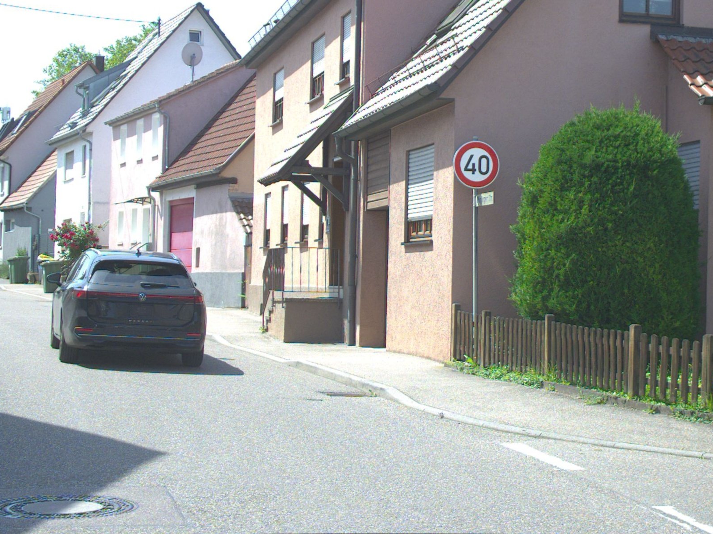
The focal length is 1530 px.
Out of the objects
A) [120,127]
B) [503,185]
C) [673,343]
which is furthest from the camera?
[120,127]

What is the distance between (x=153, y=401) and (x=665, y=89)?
8.75 metres

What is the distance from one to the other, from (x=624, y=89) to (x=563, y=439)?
26.4 feet

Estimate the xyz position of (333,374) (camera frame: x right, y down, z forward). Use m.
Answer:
(-0.28, 1.34, 19.12)

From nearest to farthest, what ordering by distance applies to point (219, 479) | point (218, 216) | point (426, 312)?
1. point (219, 479)
2. point (426, 312)
3. point (218, 216)

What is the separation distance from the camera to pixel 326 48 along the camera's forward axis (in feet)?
95.9

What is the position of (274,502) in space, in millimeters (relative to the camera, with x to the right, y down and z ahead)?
(-497, 1414, 9224)

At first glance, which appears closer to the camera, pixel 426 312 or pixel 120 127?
pixel 426 312

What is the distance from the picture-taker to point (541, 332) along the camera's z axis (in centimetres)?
1715

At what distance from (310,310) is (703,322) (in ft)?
29.2

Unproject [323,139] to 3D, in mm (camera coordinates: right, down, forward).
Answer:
(-541, -2058, 24892)

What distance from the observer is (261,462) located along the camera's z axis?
11.0 meters

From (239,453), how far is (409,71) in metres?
14.0

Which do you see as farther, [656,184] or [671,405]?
[656,184]

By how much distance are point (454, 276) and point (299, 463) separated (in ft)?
28.7

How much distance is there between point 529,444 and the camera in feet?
42.8

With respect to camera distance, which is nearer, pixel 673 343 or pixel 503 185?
pixel 673 343

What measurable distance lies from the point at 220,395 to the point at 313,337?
961cm

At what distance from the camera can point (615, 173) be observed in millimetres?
17458

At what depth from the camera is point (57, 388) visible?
52.4 feet

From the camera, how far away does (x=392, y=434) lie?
1334 centimetres

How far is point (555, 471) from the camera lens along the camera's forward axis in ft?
36.9

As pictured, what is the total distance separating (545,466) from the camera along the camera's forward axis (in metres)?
11.7
